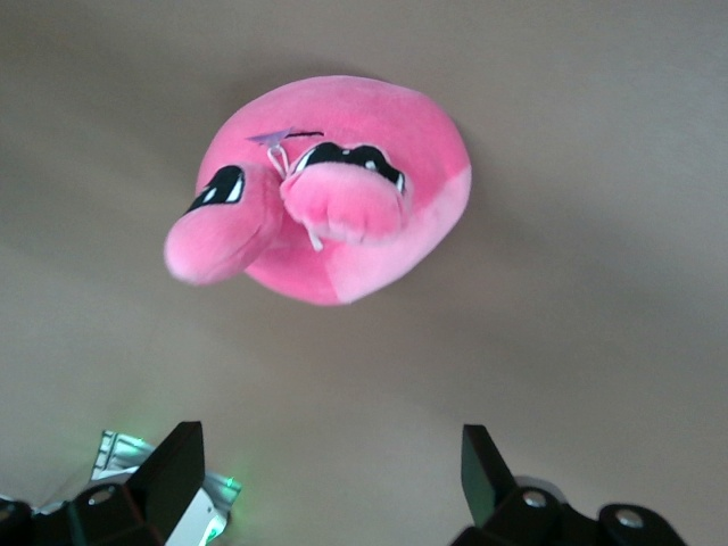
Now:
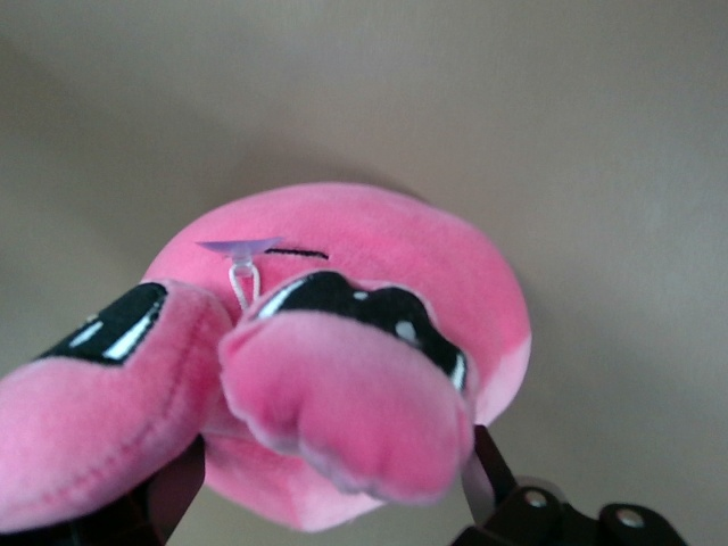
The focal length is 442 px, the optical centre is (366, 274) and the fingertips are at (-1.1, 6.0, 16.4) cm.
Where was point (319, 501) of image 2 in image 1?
[343, 275]
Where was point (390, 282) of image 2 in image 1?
[362, 143]
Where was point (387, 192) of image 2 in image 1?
[355, 79]
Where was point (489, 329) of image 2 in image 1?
[434, 164]
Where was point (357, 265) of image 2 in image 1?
[342, 136]
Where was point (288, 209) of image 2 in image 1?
[291, 106]
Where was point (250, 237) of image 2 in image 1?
[273, 129]
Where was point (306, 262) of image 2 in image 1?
[311, 139]
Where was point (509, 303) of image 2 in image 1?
[449, 145]
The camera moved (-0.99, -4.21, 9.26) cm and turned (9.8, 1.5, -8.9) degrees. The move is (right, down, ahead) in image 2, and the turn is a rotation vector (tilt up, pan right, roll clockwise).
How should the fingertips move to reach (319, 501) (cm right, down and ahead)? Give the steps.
Match in image 1: (343, 275)
Lens distortion: small
Corrected for the turn = (343, 275) rotated by (-9.8, -1.5, 8.9) degrees = (325, 347)
Disparity in y = 347 − 501 = -154 px
Pixels from centre = 347 − 274 = 73 px
Depth = (focal length × move down − pixels from centre × move ahead) ÷ disparity = (442 × (-4.21) − 73 × 9.26) ÷ (-154) = (-1860.82 − 675.98) ÷ (-154) = -2536.8 ÷ (-154) = 16.5 cm
Right of the camera = (x − centre x) × depth ÷ focal length = (319 − 366) × 16.5 ÷ 442 = -1.8 cm
Down from the camera = (y − centre y) × depth ÷ focal length = (501 − 274) × 16.5 ÷ 442 = 8.5 cm
From the fingertips = (right, down, depth) − fingertips = (-1.8, 8.5, 16.5) − (-1.1, 6.0, 16.4) = (-0.7, 2.5, 0.1) cm
Between the fingers? no
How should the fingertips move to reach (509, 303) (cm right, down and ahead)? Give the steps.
Match in image 1: (449, 145)
Lens distortion: small
Corrected for the turn = (449, 145) rotated by (-9.8, -1.5, 8.9) degrees = (447, 237)
Disparity in y = 237 − 303 = -66 px
Pixels from centre = 237 − 274 = -37 px
Depth = (focal length × move down − pixels from centre × move ahead) ÷ disparity = (442 × (-4.21) − (-37) × 9.26) ÷ (-66) = (-1860.82 − (-342.62)) ÷ (-66) = -1518.2 ÷ (-66) = 23.0 cm
Right of the camera = (x − centre x) × depth ÷ focal length = (509 − 366) × 23.0 ÷ 442 = 7.4 cm
Down from the camera = (y − centre y) × depth ÷ focal length = (303 − 274) × 23.0 ÷ 442 = 1.5 cm
From the fingertips = (right, down, depth) − fingertips = (7.4, 1.5, 23.0) − (-1.1, 6.0, 16.4) = (8.5, -4.5, 6.6) cm
Between the fingers? no
